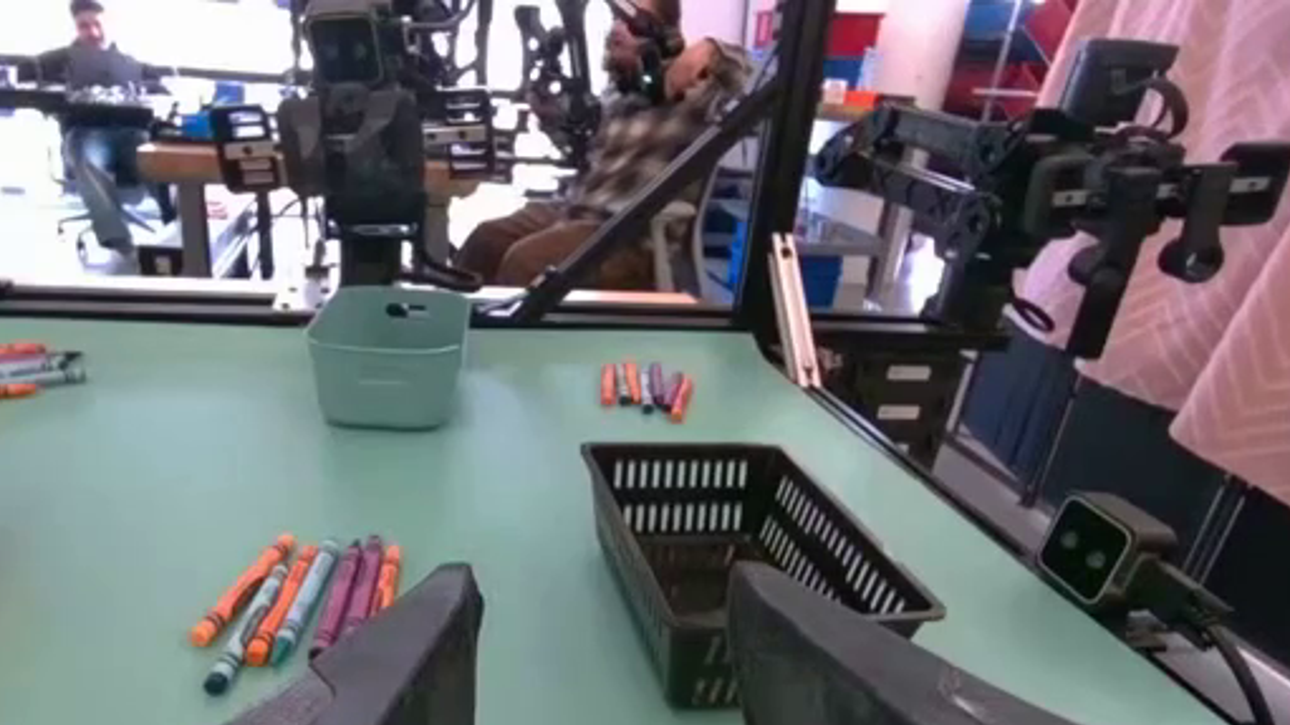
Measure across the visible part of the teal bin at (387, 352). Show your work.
Real size: about 9.6 cm
Opposite edges: (311, 358), (463, 358)
Size in the image = 463 - 311 = 152 px
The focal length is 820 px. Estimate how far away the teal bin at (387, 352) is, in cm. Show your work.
Distance = focal length * real size / size in the image = 820 * 9.6 / 152 = 51.8 cm
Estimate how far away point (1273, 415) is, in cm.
165.7
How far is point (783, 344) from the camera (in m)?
0.714
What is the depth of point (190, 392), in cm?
58.0
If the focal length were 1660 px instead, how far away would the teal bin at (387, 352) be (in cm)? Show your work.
Distance = focal length * real size / size in the image = 1660 * 9.6 / 152 = 104.8 cm
